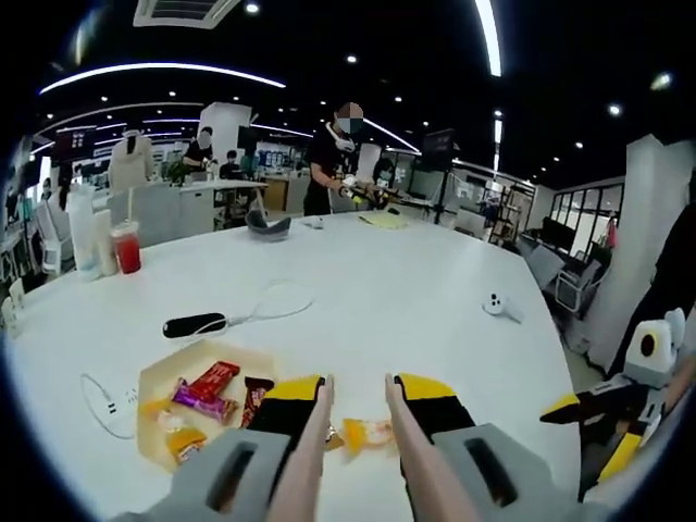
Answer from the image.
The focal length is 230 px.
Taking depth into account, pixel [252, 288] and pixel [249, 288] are 0.007 meters apart.
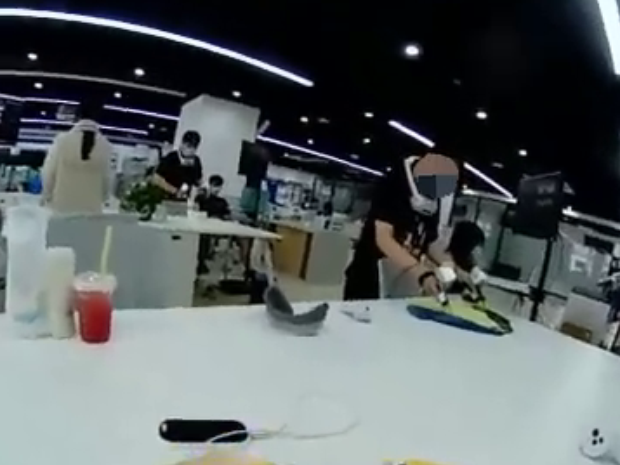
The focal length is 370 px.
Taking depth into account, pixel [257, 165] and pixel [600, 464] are 3.728 meters apart.
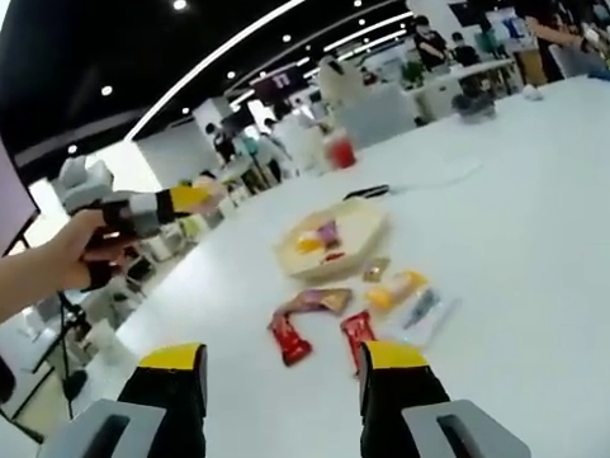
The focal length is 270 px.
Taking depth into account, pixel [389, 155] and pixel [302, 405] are 0.750 meters apart.
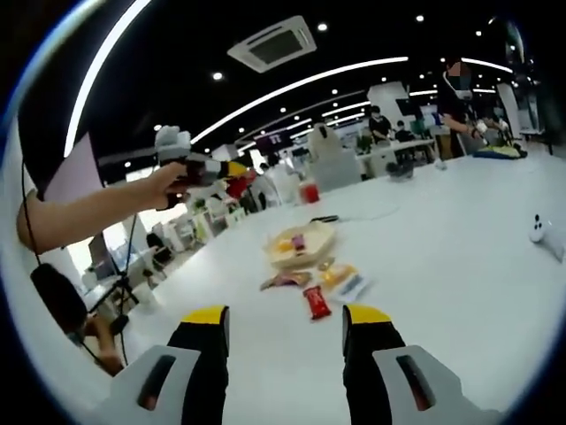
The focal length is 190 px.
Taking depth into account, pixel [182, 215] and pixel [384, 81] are 6.944 meters apart.
